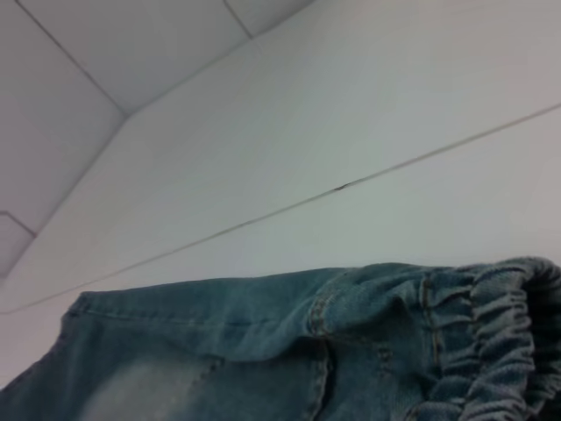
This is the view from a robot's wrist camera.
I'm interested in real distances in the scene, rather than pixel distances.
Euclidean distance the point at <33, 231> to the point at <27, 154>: 14.8 centimetres
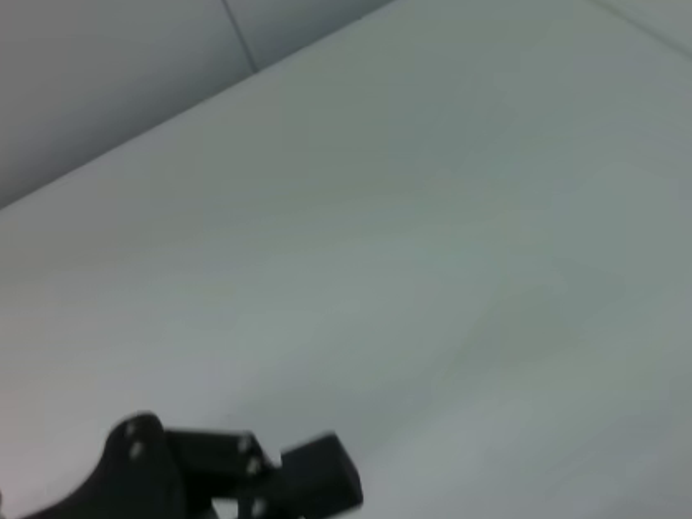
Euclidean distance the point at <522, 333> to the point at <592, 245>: 6.1 centimetres
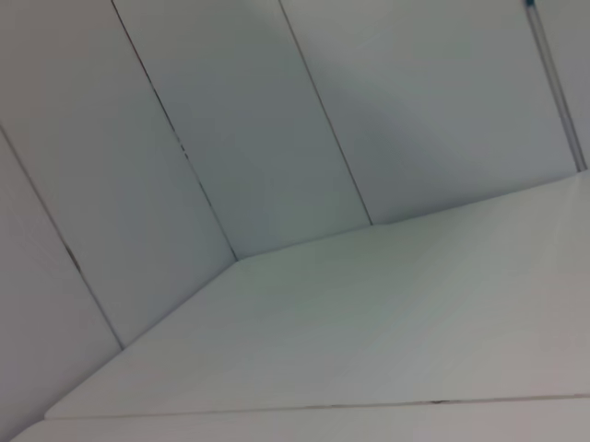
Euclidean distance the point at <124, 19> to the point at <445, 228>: 82.0 centimetres
